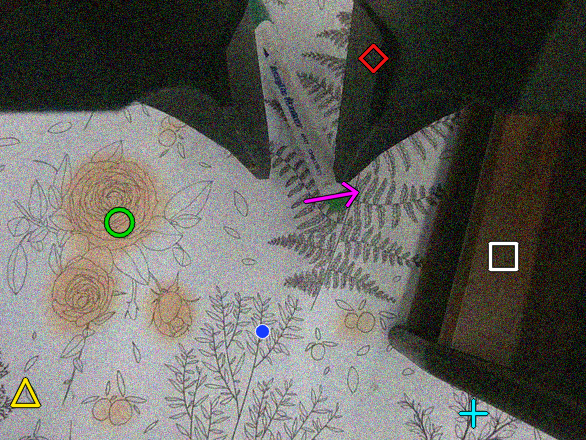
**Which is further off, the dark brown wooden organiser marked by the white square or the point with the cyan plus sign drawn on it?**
The point with the cyan plus sign drawn on it.

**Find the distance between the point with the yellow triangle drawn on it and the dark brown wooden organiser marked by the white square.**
7.6 inches.

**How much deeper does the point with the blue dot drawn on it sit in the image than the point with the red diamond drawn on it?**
3.5 inches.

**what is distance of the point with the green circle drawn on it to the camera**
6.2 inches.

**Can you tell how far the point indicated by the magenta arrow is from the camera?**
6.5 inches.

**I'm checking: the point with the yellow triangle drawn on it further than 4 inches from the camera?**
Yes.

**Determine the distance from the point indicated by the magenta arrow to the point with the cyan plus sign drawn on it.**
4.3 inches.

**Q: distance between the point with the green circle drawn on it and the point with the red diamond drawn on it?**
5.3 inches.

